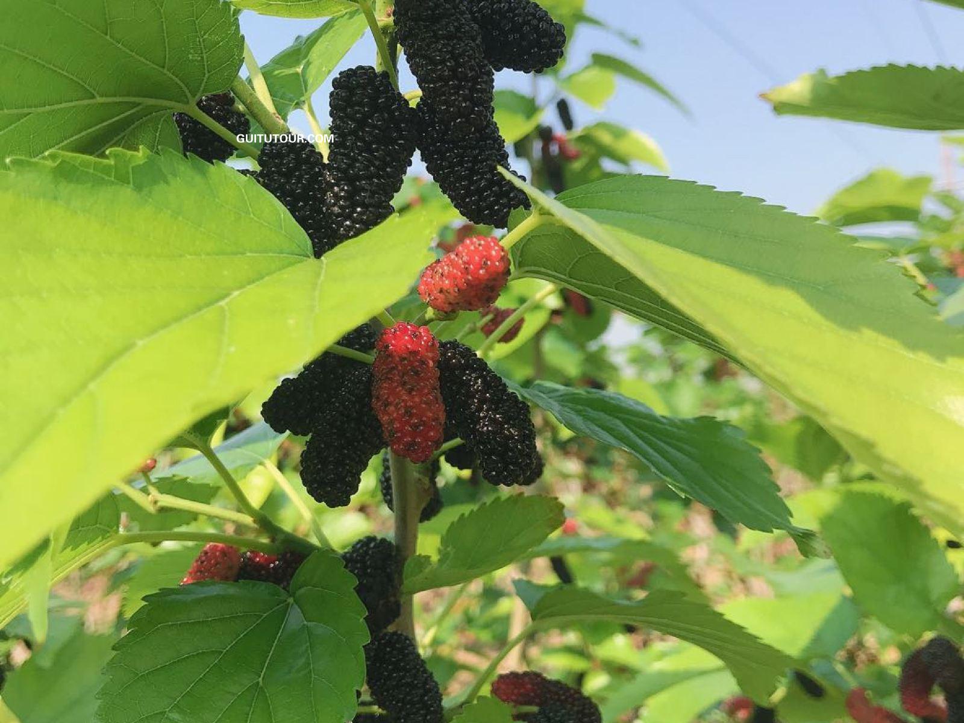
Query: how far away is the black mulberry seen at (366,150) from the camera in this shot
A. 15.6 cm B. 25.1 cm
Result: B. 25.1 cm
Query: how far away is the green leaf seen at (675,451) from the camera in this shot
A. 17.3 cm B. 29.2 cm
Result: B. 29.2 cm
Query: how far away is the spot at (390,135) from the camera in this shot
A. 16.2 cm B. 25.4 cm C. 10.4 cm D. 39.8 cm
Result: B. 25.4 cm
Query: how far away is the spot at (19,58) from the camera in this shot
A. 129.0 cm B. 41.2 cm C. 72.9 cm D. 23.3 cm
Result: D. 23.3 cm
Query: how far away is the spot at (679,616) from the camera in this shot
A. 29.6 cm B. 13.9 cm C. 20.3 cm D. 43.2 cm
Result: A. 29.6 cm
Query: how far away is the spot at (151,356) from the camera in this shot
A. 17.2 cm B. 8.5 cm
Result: A. 17.2 cm
